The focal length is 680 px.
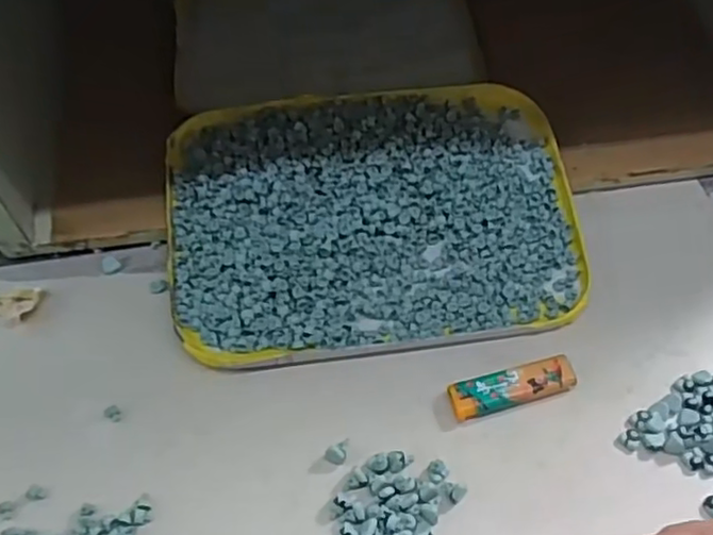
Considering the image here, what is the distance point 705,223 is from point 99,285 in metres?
0.432

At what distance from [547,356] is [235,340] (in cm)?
19.6

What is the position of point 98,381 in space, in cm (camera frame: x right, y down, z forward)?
(-15.7, 7.1, 43.3)

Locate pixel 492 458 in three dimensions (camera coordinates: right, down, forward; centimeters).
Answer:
(8.0, 11.3, 39.0)

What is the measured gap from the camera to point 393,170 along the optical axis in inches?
19.43

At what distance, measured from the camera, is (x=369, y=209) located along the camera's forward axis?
47.2cm

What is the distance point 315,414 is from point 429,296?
0.356 ft

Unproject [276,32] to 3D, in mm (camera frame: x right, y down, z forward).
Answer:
(-64, -191, 595)

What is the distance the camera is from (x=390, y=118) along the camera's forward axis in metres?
0.517

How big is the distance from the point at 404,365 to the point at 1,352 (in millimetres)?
259

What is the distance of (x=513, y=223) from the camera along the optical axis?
0.475 metres

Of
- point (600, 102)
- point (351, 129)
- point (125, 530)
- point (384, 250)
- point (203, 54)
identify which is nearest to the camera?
point (125, 530)

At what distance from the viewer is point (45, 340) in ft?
1.498

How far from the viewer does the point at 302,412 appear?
0.412 m

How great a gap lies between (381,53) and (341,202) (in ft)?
0.573

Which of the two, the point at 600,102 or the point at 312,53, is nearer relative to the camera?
the point at 312,53

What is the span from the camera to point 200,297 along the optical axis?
0.448m

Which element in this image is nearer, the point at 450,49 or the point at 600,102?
the point at 450,49

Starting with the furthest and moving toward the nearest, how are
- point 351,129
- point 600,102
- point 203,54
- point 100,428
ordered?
1. point 600,102
2. point 203,54
3. point 351,129
4. point 100,428

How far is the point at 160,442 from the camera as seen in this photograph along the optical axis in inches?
15.90

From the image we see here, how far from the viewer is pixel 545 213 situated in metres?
0.482

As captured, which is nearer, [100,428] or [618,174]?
[100,428]

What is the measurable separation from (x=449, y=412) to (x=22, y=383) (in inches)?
10.41
